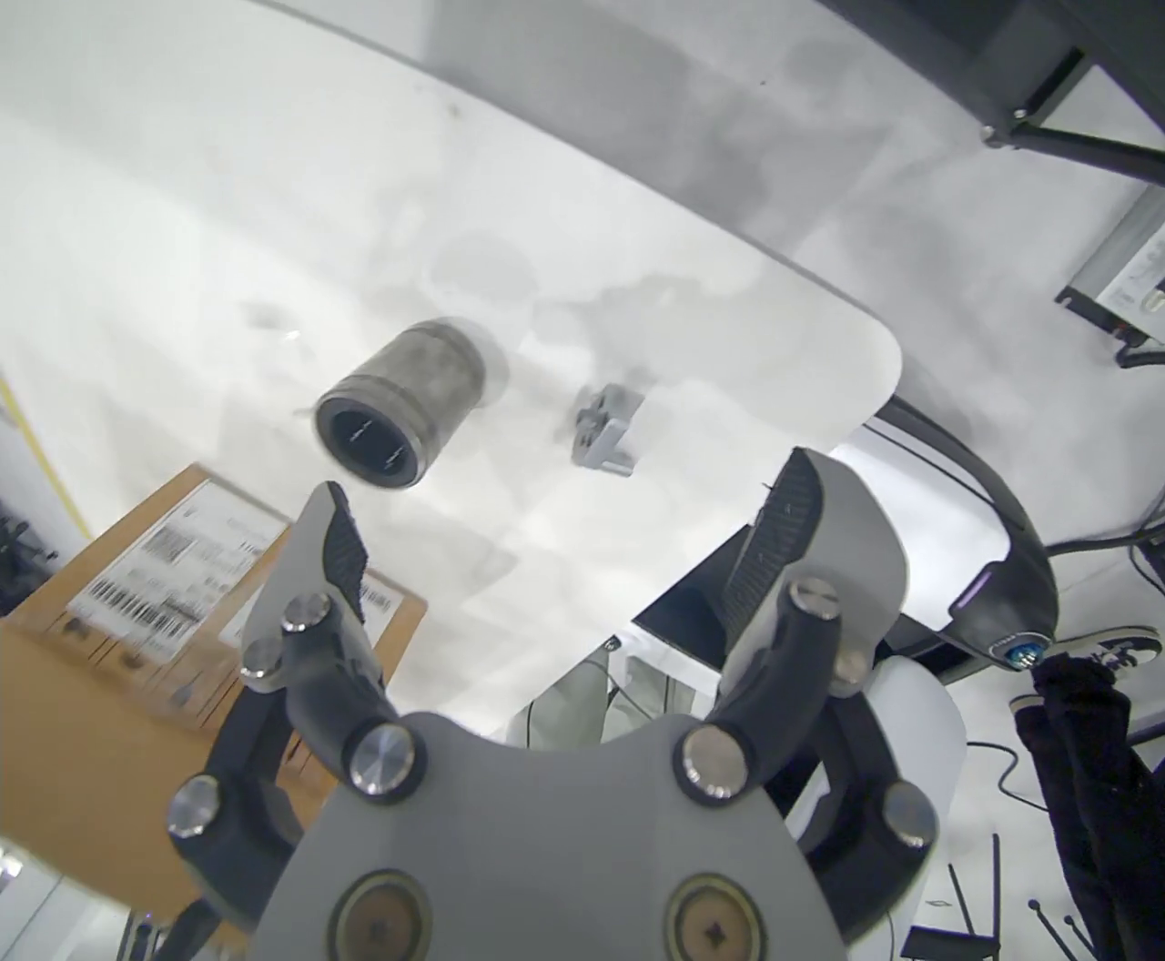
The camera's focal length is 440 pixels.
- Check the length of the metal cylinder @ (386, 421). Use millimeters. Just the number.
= 83
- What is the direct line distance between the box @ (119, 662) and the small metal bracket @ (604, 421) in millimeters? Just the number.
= 340
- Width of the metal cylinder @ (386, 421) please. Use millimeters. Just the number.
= 47
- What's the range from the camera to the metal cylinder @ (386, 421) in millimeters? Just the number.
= 166
